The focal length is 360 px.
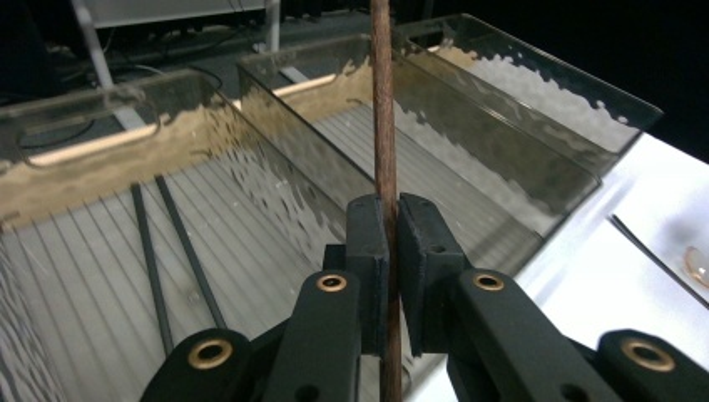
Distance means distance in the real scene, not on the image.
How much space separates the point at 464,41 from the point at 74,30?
1624mm

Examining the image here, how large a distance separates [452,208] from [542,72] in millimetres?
246

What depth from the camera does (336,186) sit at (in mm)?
251

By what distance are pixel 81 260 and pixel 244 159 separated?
124mm

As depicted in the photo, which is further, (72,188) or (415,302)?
(72,188)

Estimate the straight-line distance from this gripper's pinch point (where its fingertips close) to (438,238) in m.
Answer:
0.034

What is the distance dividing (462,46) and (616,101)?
0.205 meters

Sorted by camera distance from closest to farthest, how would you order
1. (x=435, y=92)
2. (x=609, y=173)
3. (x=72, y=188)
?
(x=72, y=188) → (x=435, y=92) → (x=609, y=173)

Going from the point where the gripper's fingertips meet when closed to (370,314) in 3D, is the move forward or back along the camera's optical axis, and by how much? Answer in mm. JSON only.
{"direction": "back", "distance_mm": 37}

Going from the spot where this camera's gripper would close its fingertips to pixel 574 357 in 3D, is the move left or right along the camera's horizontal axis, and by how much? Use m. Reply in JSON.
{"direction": "right", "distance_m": 0.022}

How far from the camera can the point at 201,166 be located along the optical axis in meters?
0.305

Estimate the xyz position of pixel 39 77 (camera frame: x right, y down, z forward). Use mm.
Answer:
(-959, -374, 1095)

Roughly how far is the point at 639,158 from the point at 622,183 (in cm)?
7.6

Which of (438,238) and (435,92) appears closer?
(438,238)

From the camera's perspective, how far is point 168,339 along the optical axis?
0.208m

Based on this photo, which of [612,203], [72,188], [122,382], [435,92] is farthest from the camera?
[612,203]

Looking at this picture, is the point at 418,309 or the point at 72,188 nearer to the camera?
the point at 418,309

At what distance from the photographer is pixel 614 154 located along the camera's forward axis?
0.956ft

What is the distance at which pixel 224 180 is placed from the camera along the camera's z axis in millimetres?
299

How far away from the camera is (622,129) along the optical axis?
0.395 meters

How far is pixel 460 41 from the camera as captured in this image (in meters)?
0.505

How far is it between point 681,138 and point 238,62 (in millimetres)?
806

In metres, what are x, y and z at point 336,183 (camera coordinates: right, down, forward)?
(-0.012, -0.012, 0.250)

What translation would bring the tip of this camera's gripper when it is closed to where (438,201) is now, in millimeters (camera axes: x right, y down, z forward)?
(67, -7, 217)

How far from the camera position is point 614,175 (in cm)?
41.0

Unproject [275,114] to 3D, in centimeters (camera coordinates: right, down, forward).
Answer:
(-6.0, -6.6, 27.6)

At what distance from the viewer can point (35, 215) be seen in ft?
0.808
